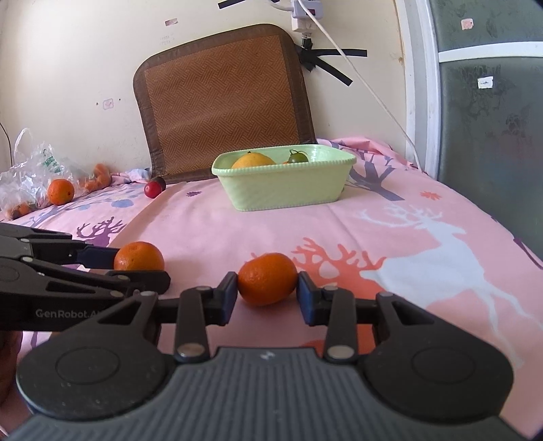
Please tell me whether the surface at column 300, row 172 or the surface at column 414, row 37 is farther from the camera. surface at column 414, row 37
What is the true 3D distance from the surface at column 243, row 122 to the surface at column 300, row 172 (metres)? 0.31
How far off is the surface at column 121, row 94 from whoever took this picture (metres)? 0.50
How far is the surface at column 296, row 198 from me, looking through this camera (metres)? 0.29
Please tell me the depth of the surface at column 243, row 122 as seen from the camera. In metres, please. 0.52
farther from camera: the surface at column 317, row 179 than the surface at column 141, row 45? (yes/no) No.
